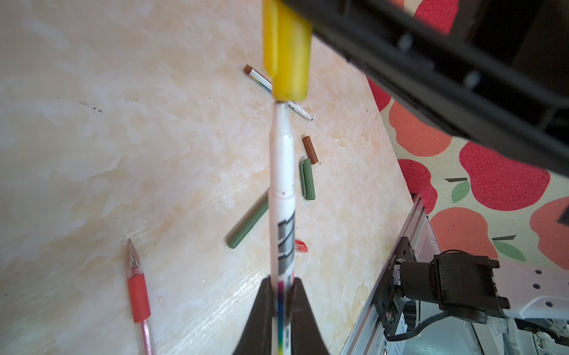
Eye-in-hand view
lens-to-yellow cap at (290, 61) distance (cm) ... 5.4
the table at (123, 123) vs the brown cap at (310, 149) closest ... table
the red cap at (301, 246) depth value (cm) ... 25.8
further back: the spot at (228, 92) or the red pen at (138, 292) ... spot at (228, 92)
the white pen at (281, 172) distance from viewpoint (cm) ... 6.8
